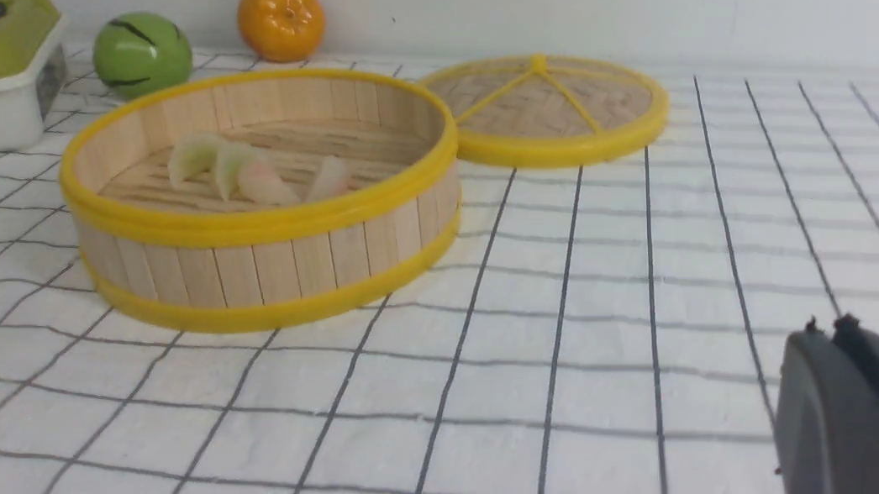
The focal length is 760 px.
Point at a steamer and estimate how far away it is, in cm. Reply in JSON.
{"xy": [265, 221], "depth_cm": 37.2}
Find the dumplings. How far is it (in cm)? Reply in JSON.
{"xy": [247, 174], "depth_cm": 45.9}
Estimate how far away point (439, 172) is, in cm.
43.0
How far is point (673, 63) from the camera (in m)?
0.774
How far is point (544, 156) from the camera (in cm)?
56.2
